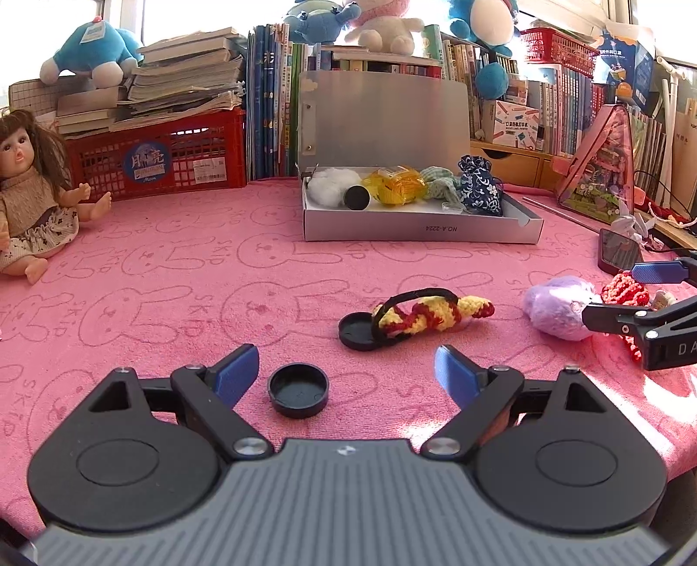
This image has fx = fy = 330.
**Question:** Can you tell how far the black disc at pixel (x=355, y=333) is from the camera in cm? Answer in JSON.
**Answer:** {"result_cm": 22.0}

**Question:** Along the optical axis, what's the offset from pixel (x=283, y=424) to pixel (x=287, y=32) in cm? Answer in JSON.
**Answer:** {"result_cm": 28.3}

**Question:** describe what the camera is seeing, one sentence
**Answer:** A gripper's open jaws face a pink cloth-covered surface with small black round caps, a red and yellow crocheted item and an open box, with a doll, books and plush toys around the back.

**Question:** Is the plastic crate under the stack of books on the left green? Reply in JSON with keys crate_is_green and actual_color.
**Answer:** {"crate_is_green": false, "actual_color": "red"}

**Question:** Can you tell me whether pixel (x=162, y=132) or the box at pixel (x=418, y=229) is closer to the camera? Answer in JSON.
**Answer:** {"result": "box at pixel (x=418, y=229)"}

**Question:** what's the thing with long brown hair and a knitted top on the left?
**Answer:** It's a doll, sitting on the pink cloth.

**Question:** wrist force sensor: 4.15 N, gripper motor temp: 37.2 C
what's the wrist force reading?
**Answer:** The wrist force sensor reads 4.15 N.

